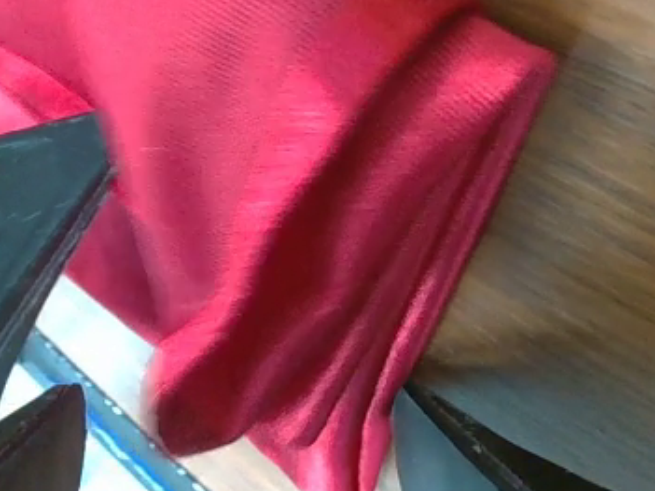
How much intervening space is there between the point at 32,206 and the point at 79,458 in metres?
0.058

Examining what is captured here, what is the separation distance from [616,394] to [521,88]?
0.055 m

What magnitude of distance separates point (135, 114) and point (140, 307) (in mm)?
113

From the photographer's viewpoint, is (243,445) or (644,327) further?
(243,445)

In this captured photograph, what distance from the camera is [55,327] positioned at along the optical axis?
1.303 ft

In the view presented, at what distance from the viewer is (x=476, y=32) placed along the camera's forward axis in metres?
0.082

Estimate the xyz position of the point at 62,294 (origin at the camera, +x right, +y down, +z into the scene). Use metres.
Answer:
(-0.125, 0.023, 0.335)

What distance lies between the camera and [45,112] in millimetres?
170

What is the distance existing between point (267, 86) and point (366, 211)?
0.78 inches

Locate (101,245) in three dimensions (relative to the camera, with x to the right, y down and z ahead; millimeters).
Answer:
(-64, 0, 204)

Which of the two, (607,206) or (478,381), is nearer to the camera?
(607,206)

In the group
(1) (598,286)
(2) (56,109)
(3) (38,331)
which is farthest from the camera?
(3) (38,331)

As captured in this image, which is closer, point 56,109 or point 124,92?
point 124,92

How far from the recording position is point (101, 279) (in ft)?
0.700

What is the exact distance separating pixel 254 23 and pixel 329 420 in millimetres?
88

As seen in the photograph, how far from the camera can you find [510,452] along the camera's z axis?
0.105m

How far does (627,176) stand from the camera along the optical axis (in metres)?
0.090

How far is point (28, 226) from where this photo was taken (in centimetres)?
15.7

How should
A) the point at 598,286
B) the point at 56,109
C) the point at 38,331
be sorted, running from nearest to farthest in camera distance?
1. the point at 598,286
2. the point at 56,109
3. the point at 38,331

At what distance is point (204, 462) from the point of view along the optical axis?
34.2cm

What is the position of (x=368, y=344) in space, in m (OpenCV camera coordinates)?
(0.007, 0.017, 0.126)

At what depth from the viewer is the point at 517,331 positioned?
12.1 centimetres
